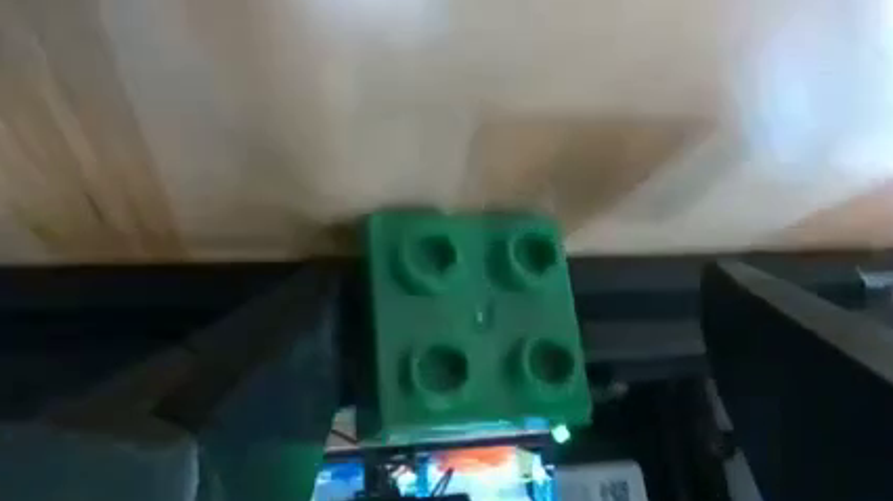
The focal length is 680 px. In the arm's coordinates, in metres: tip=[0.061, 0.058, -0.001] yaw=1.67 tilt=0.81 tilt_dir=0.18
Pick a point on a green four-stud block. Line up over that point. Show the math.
Green four-stud block: at (470, 325)
Where the gripper would land: (515, 231)
Offset right in the image ≈ -0.010 m
Offset up in the image ≈ 0.012 m (measured parallel to the ground, though from here the point appears below the landing spot)
Image right, in the arm's axes = (cos(yaw), sin(yaw)) = (cos(1.67), sin(1.67)) = (-0.099, 0.995)
Image up, in the arm's axes = (-sin(yaw), cos(yaw)) = (-0.995, -0.099)
Move = offset right × image right + offset up × image up = -0.010 × (-0.099, 0.995) + 0.012 × (-0.995, -0.099) = (-0.011, -0.011) m
New position = tip + move = (0.061, 0.058) + (-0.011, -0.011) = (0.050, 0.047) m
Length of the move = √((-0.011)² + (-0.011)²) = 0.016 m
Lined up already (within 0.02 m)? 0.016 < 0.02, so yes
